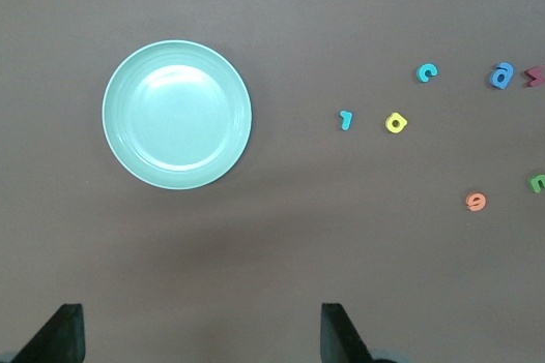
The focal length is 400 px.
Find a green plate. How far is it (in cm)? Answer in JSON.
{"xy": [177, 115], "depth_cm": 54.9}
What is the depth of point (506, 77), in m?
0.55
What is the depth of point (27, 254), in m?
0.59
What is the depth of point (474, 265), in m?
0.60
